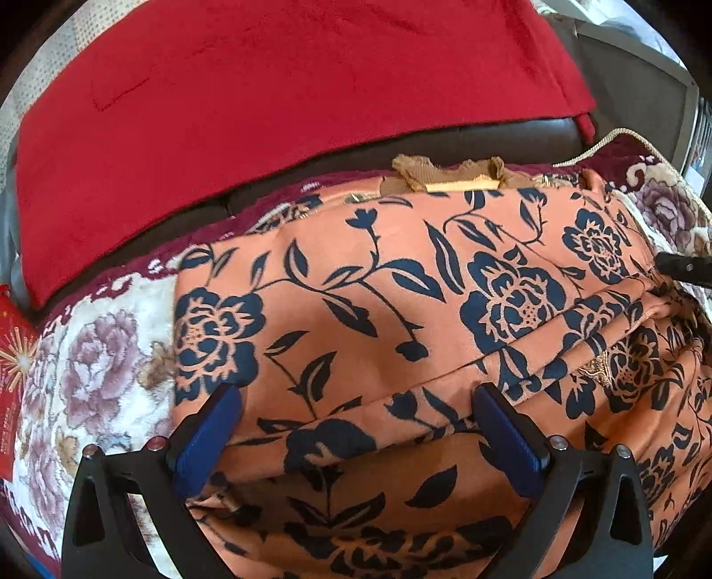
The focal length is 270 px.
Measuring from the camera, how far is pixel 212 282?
0.157m

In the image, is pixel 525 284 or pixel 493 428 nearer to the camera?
pixel 493 428

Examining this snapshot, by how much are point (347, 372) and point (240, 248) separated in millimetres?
112

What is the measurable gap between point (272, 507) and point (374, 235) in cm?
15.5

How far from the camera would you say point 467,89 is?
27.0 cm

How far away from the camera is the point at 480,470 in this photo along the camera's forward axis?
95mm

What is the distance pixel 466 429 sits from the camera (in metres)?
0.107

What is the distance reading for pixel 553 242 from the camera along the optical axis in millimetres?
158

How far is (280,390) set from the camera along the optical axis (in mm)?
119

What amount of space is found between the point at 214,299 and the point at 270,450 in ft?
0.312

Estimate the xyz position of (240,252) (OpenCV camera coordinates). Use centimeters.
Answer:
(-7.5, -3.6, 16.9)

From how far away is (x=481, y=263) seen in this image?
0.468 ft

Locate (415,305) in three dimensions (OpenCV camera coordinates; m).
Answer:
(0.030, -0.001, 0.132)

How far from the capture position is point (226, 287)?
0.155 meters

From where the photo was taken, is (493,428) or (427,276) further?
(427,276)

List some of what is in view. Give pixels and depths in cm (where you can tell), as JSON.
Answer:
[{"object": "floral plush blanket", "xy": [88, 366]}, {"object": "dark sofa", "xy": [490, 137], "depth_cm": 30.5}, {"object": "red packet", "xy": [9, 355]}, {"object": "red cloth", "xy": [277, 99], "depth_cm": 25.6}, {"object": "orange floral garment", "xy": [379, 285], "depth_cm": 14.0}]

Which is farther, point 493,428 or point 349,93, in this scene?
point 349,93

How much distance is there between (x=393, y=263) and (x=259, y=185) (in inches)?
9.67
